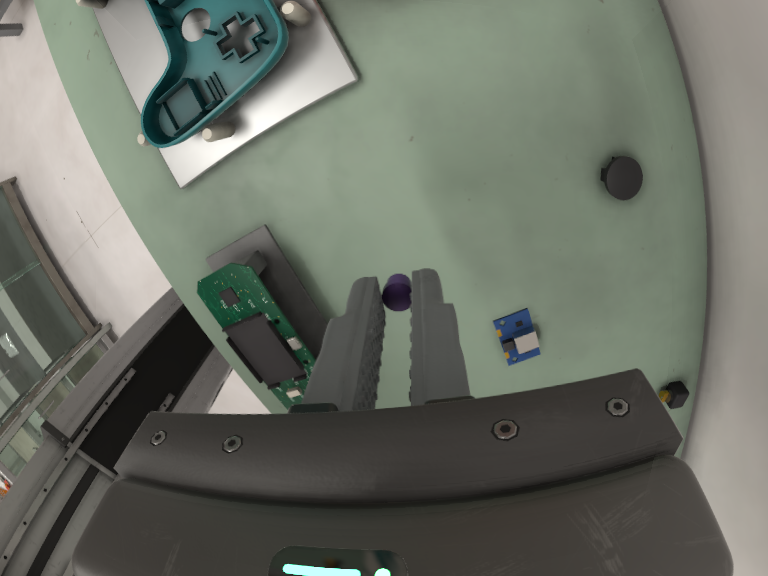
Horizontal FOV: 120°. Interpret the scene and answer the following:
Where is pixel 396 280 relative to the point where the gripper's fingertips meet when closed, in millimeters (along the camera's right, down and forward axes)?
(-1, -6, -3)

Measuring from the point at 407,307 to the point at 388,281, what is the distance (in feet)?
0.046

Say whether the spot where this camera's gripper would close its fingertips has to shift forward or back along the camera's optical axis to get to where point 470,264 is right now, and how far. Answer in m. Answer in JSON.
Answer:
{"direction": "forward", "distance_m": 0.075}

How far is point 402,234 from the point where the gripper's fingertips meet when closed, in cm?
7.7

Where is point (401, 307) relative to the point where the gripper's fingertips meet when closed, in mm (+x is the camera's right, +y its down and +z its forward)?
(1, 6, 0)

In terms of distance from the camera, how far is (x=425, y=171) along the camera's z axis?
202 mm

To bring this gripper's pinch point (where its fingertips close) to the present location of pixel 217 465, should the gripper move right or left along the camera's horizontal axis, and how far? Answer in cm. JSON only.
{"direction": "left", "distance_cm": 3.7}

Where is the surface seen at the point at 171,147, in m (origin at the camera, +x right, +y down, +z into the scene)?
(-0.135, -0.089, 0.195)

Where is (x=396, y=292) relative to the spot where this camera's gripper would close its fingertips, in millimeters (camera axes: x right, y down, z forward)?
(-1, -1, -3)

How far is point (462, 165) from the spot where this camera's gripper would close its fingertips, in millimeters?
94

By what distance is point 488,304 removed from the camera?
0.240 m

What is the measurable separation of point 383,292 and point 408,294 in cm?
1.0

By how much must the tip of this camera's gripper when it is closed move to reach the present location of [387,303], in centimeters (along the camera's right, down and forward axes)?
(-0.5, 0.4, 0.0)

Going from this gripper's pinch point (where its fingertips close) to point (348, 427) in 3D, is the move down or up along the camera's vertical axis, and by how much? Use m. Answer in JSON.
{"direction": "down", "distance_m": 0.023}

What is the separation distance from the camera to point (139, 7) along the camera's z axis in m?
0.148

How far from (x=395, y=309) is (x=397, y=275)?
15 millimetres

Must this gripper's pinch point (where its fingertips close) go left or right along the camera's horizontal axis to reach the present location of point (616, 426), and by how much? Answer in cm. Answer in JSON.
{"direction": "right", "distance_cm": 3.2}

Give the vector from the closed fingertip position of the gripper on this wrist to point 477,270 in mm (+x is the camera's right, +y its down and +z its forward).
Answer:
(54, -14, 76)

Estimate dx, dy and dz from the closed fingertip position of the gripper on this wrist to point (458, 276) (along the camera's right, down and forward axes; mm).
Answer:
(42, -10, 79)

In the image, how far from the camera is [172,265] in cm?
24.3
